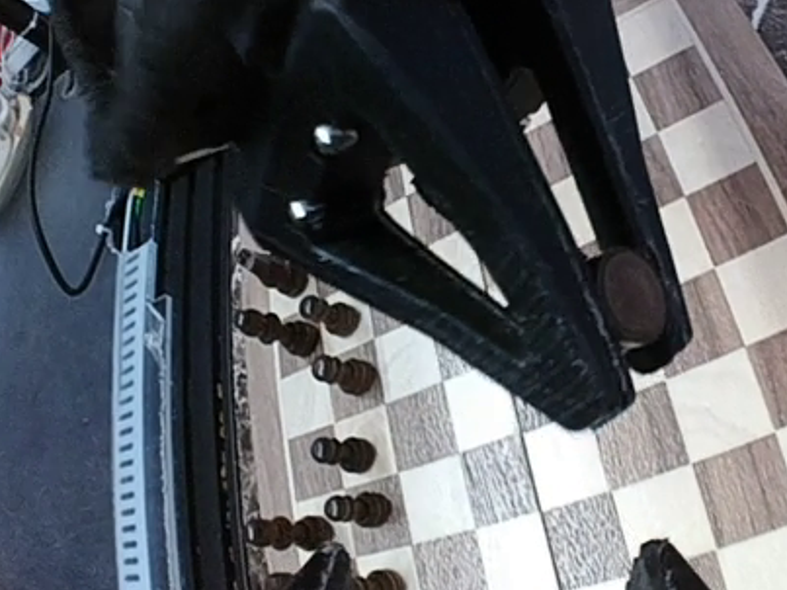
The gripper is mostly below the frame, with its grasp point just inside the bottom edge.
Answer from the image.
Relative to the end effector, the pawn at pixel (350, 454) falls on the left.
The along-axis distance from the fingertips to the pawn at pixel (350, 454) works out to 136 millimeters.
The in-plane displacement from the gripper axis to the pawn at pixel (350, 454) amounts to 59 millimeters left and 107 millimeters down.
